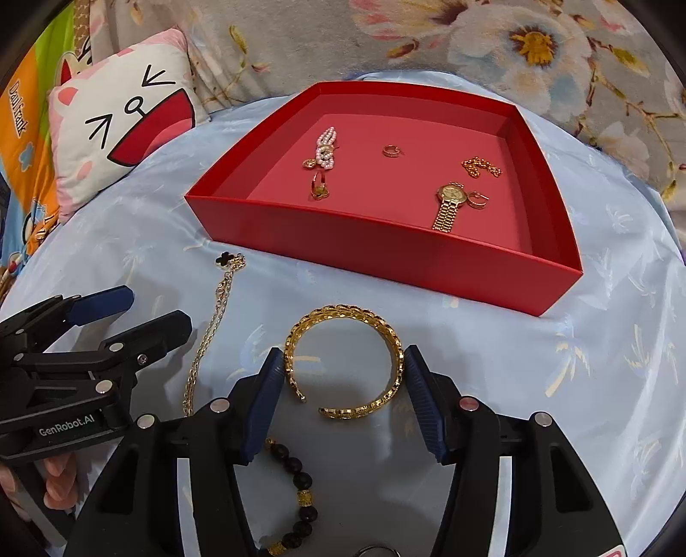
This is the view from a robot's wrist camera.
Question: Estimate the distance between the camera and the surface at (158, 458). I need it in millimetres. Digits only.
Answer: 49

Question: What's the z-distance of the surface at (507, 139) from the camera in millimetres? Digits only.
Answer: 227

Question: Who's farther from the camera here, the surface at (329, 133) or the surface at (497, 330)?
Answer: surface at (329, 133)

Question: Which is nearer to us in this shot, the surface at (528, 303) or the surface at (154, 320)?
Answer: surface at (154, 320)

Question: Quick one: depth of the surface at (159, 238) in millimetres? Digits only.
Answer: 199

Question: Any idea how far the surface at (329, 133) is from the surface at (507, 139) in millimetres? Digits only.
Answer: 204

